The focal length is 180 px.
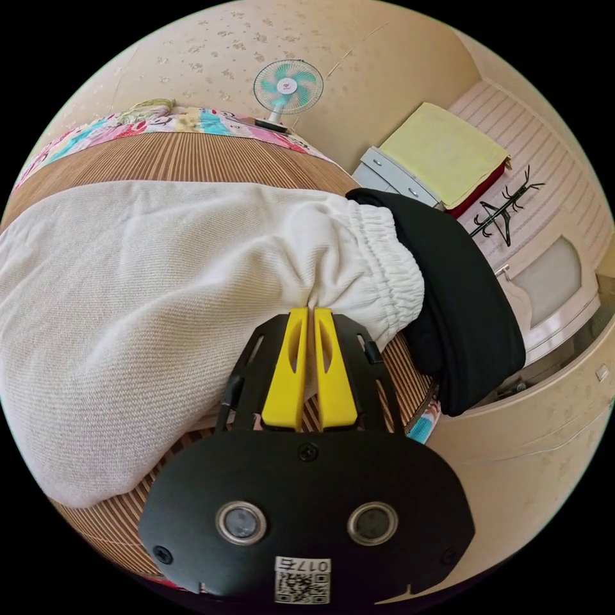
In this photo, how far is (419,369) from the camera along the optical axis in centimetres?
22.9

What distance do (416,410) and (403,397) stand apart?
0.034m

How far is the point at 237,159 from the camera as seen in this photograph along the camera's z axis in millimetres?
304

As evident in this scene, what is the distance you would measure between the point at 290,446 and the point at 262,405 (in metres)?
0.022

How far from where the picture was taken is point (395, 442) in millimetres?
45

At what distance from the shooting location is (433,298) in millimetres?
194

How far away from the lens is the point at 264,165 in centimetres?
34.1

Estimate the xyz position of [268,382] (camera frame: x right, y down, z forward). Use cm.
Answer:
(-1.7, 2.9, 7.2)

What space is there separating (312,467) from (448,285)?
23.7 cm

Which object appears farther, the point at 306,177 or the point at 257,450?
the point at 306,177

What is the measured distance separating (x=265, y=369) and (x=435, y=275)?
8.75 inches

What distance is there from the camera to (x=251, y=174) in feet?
0.955

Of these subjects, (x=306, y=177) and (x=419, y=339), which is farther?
(x=306, y=177)

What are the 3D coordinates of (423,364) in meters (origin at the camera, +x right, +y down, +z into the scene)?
(0.164, 0.072, 0.220)

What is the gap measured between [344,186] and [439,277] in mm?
509

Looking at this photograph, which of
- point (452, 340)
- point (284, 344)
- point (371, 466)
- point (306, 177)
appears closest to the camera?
point (371, 466)

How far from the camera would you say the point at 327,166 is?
584 mm

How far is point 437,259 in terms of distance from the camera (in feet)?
0.638

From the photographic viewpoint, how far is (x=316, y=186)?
394 millimetres

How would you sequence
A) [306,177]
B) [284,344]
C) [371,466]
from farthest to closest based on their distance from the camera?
1. [306,177]
2. [284,344]
3. [371,466]

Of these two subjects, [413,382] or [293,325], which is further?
[413,382]

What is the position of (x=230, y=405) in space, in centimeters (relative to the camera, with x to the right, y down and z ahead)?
(-3.2, 3.7, 6.4)
